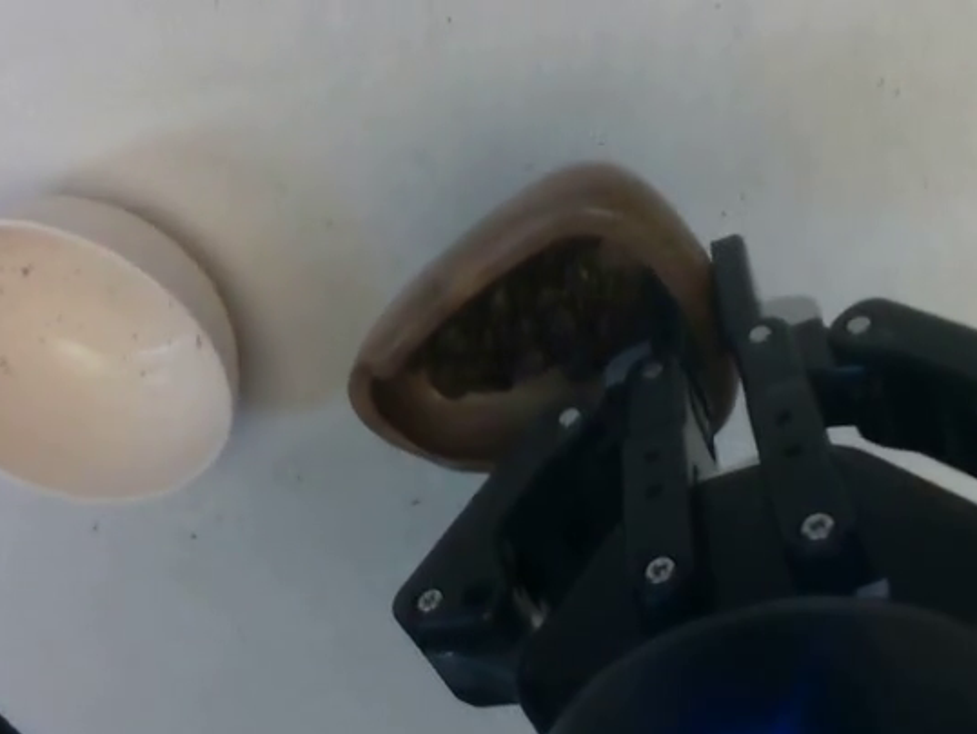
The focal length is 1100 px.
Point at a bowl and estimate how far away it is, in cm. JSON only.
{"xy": [91, 353], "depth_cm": 43.6}
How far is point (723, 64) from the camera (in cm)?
34.9
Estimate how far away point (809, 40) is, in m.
0.34
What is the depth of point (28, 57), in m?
0.36
